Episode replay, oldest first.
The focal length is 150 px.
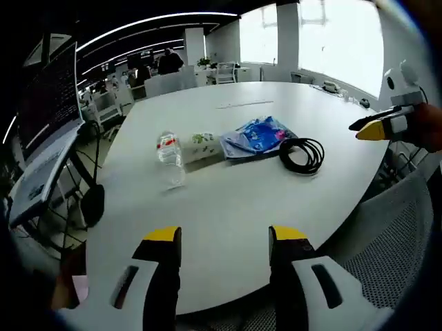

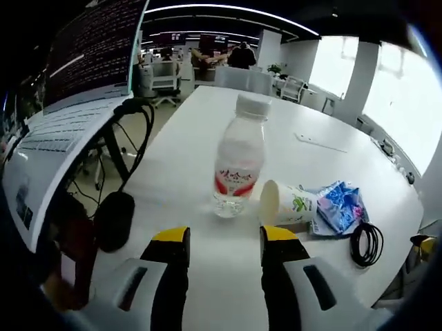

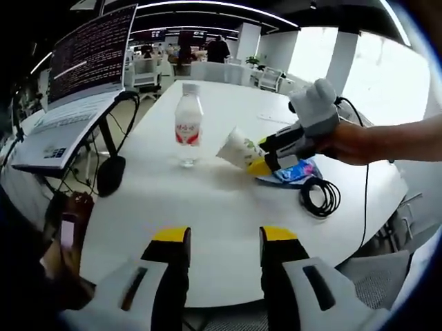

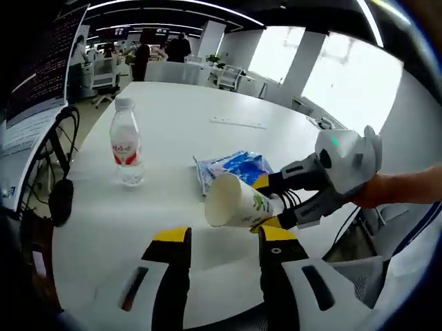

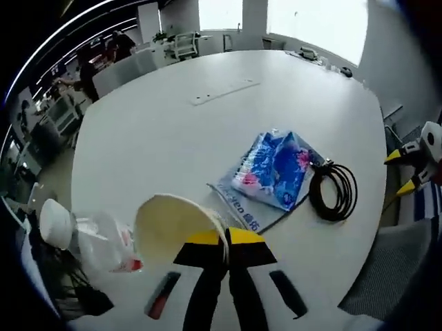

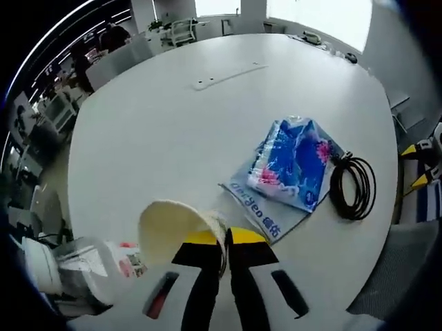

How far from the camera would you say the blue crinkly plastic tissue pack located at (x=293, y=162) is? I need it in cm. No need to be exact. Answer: The distance from the camera to the blue crinkly plastic tissue pack located at (x=293, y=162) comes out to 17 cm.
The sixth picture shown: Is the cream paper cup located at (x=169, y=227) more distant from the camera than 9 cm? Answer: yes
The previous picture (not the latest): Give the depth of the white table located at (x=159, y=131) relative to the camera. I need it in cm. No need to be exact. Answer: The z-distance from the camera to the white table located at (x=159, y=131) is 33 cm.
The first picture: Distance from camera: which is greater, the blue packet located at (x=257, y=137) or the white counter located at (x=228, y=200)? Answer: Depth comparison of the blue packet located at (x=257, y=137) and the white counter located at (x=228, y=200): the farther is the blue packet.
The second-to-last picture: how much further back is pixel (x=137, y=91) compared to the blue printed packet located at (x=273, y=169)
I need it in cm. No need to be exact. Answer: The depth of pixel (x=137, y=91) exceeds that of the blue printed packet located at (x=273, y=169) by 29 cm.
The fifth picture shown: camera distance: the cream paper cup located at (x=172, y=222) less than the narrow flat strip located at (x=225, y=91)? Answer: yes
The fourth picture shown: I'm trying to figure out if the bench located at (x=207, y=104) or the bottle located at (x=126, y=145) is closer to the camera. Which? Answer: Between the bench located at (x=207, y=104) and the bottle located at (x=126, y=145), the one that comes first in depth is the bottle.
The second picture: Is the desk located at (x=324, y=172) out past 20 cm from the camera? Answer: yes
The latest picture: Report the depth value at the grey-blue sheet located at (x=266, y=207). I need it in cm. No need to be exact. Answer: The estimated depth of the grey-blue sheet located at (x=266, y=207) from the camera is 18 cm.
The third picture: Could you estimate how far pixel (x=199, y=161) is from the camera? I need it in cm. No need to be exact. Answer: Pixel (x=199, y=161) appears at a camera distance of 33 cm.
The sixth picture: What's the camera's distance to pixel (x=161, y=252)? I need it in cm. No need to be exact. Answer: Relative to the camera, pixel (x=161, y=252) sits at a depth of 11 cm.
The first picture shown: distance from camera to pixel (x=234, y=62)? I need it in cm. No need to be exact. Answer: The picture puts pixel (x=234, y=62) at a depth of 296 cm.
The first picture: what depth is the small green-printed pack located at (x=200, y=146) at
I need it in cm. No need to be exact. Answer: From where the picture was taken, the small green-printed pack located at (x=200, y=146) is about 28 cm away.
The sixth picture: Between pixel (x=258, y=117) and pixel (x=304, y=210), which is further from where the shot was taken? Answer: Of pixel (x=304, y=210) and pixel (x=258, y=117), the one farther from the camera is pixel (x=258, y=117).
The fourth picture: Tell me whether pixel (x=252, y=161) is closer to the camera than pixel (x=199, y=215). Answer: no
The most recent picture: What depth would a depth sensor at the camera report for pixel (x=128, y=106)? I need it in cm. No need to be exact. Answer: Looking through the camera, pixel (x=128, y=106) is about 33 cm away.
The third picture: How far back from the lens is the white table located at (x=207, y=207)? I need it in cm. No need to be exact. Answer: The range from the camera to the white table located at (x=207, y=207) is 25 cm.
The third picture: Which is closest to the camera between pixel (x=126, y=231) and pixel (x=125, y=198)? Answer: Depth-wise, of pixel (x=126, y=231) and pixel (x=125, y=198), the nearer is pixel (x=126, y=231).
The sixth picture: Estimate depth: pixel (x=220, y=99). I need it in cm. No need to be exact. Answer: Pixel (x=220, y=99) sits 31 cm from the camera.
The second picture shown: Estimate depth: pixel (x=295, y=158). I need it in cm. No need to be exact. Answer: Pixel (x=295, y=158) has a depth from the camera of 37 cm.
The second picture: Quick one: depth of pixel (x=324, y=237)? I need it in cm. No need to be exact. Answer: Pixel (x=324, y=237) sits 20 cm from the camera.
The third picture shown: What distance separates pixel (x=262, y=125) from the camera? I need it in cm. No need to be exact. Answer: The depth of pixel (x=262, y=125) is 53 cm.
